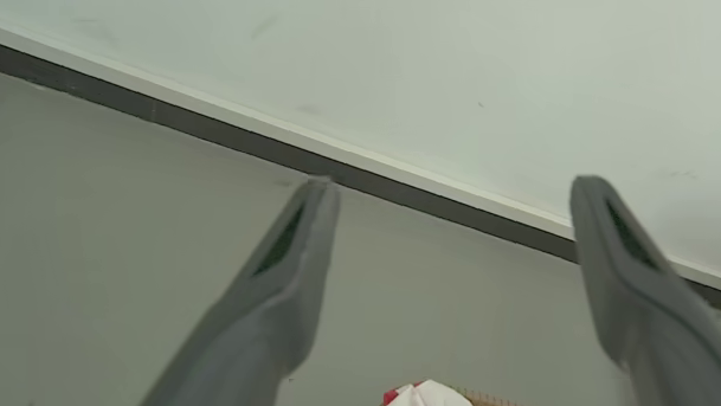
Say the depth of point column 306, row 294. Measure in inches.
3.6 inches
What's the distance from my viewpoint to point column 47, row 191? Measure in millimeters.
685 millimeters
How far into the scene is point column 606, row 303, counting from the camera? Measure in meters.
0.084 meters
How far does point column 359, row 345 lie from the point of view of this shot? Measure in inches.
26.3 inches
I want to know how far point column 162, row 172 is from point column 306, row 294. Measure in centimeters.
70.4 centimeters
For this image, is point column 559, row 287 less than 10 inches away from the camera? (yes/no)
no
